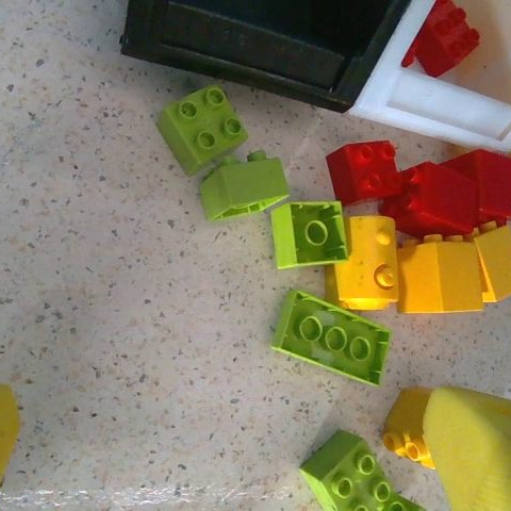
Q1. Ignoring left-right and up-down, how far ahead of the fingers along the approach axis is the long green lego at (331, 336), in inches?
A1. about 4.3in

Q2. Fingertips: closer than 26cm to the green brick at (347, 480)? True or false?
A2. true

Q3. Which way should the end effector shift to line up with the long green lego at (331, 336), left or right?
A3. right

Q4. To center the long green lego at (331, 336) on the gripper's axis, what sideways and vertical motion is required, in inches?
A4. right: 2.3in and down: 2.6in

